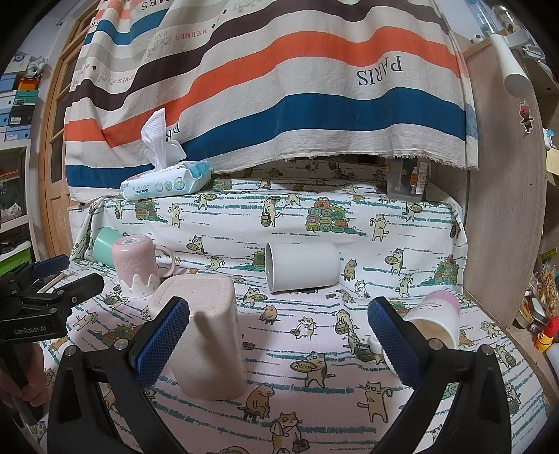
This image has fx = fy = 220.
Between the beige cup located at (x=206, y=335) and the point at (x=115, y=331), how far is it? [centimeters] Answer in JSON.
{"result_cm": 20.2}
Estimate the distance from the camera to the point at (x=316, y=372). [centimeters] Answer in JSON.
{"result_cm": 18.3}
How far is the lilac-based cup located at (x=437, y=321) from where the picture was taken? [centimeters] Answer in JSON.
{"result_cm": 13.9}
Which is more close to camera, the point at (x=356, y=332) or the white mug located at (x=300, y=267)? Answer in JSON.
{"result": "point at (x=356, y=332)"}
I want to know how far the white mug located at (x=300, y=267) is from the point at (x=356, y=67). [centimeters] Answer in JSON.
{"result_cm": 39.1}
